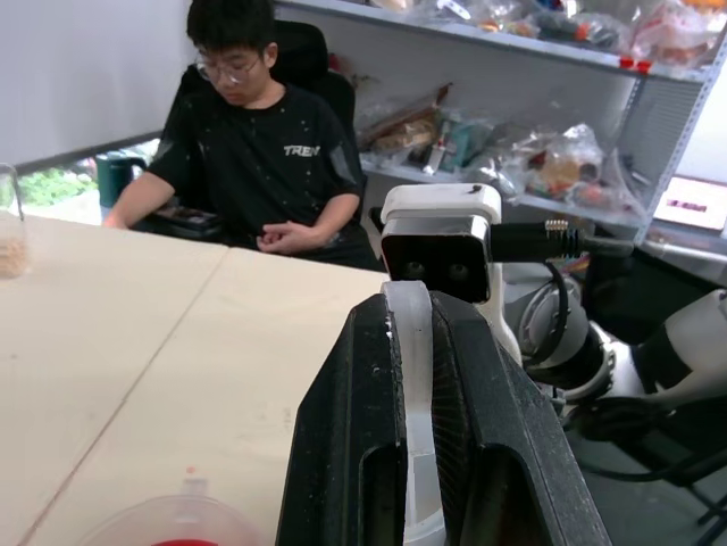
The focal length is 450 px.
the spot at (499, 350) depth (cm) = 7
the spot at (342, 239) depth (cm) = 113
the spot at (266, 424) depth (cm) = 40
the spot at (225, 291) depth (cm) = 58
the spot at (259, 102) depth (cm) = 106
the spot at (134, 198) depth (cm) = 96
